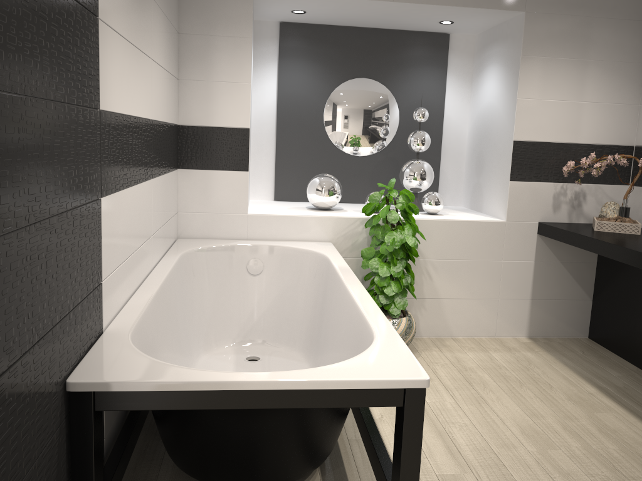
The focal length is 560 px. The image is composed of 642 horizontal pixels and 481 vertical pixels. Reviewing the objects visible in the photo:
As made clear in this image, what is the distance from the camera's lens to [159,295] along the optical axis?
95.4 inches

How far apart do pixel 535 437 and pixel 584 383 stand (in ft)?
2.74

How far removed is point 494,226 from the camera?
3.86 metres

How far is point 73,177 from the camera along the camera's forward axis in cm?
152

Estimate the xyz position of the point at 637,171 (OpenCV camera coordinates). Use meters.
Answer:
(2.20, -0.35, 3.86)

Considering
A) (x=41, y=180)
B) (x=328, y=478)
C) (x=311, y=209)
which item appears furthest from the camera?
(x=311, y=209)

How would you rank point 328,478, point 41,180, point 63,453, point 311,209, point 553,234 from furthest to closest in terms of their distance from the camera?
1. point 311,209
2. point 553,234
3. point 328,478
4. point 63,453
5. point 41,180

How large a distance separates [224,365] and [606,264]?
269 centimetres

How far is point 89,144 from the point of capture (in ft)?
5.44

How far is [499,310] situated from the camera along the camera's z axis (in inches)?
156

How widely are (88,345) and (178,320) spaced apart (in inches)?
46.7

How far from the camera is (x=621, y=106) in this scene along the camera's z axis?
12.6ft

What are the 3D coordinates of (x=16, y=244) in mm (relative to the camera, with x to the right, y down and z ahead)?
(-639, 47, 1166)

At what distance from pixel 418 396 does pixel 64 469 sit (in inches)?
39.3

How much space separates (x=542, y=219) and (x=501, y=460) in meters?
1.97

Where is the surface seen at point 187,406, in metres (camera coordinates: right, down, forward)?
(-0.37, 0.51, 1.54)

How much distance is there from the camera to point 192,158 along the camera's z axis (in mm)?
3561

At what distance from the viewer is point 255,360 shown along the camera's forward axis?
339 centimetres

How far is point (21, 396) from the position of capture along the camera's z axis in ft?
3.97

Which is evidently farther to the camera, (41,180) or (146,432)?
(146,432)

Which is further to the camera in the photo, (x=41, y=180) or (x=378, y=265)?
(x=378, y=265)

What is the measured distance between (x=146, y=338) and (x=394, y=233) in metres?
1.77
